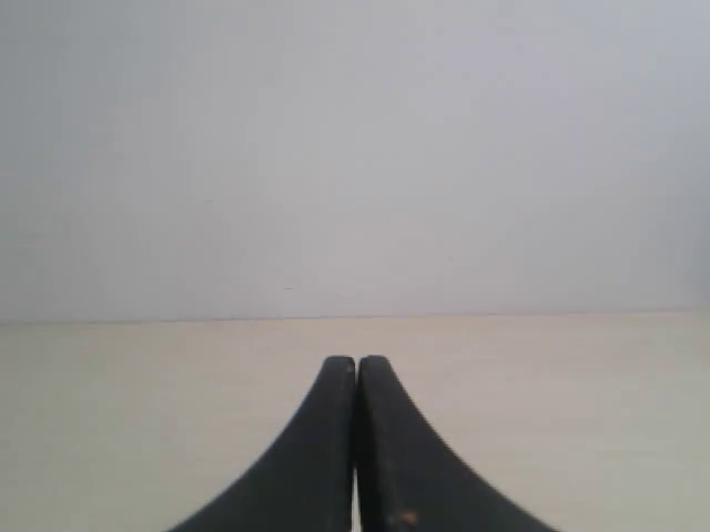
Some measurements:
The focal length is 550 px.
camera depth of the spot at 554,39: 559 mm.
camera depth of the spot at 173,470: 458 mm.
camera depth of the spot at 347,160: 623 mm.
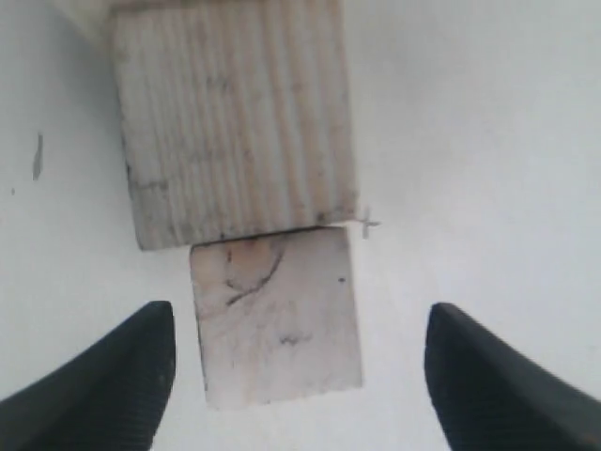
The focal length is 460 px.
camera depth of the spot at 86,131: 155 mm.
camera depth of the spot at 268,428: 157 mm.
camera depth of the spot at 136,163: 100 mm.
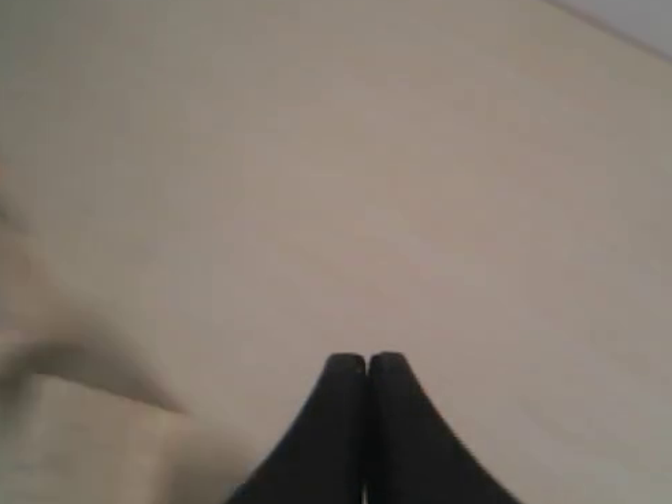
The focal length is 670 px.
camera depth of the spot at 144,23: 399 mm.
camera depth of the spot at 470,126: 357 mm.
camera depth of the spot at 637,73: 354 mm.
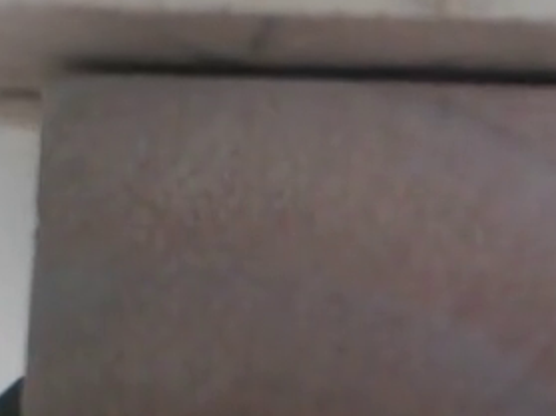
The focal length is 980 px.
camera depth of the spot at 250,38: 66 mm.
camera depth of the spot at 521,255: 68 mm.
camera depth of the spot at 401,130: 69 mm.
